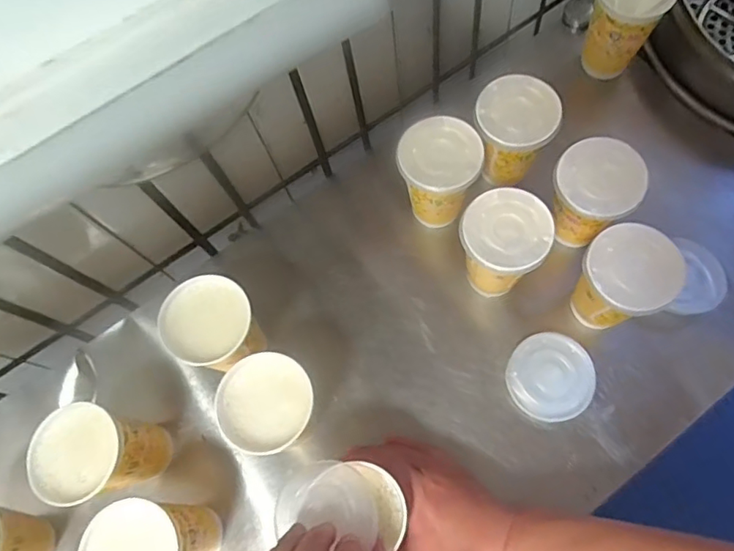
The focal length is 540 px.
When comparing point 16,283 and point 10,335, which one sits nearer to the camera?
point 16,283

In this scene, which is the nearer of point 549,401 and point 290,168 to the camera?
point 549,401

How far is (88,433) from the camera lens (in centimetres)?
44.6

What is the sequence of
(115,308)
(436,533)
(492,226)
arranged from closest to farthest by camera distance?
(436,533) < (492,226) < (115,308)

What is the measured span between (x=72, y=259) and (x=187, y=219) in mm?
119

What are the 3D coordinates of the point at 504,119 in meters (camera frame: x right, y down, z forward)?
(0.129, -0.146, 0.501)

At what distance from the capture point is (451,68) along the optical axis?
26.89 inches

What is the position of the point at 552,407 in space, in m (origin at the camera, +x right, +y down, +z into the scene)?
(0.174, 0.124, 0.499)

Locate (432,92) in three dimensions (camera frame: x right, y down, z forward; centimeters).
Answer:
(8.7, -23.8, 70.5)

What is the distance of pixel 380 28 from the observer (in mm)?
556

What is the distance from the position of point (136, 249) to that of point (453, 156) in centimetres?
35.5

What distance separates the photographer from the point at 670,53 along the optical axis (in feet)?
1.933

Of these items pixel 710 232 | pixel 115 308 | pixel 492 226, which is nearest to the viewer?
pixel 492 226

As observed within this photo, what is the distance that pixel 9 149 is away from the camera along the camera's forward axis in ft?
0.491

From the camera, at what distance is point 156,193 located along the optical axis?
1.822 ft

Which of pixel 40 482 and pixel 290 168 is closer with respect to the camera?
pixel 40 482

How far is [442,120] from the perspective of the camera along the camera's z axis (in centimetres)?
50.3

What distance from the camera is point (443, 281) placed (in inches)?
23.20

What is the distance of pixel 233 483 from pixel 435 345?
0.769ft

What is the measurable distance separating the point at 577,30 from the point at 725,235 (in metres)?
0.297

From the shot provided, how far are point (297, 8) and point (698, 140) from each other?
0.585 metres

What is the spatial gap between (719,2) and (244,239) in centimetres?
67.9

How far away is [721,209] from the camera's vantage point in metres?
0.565
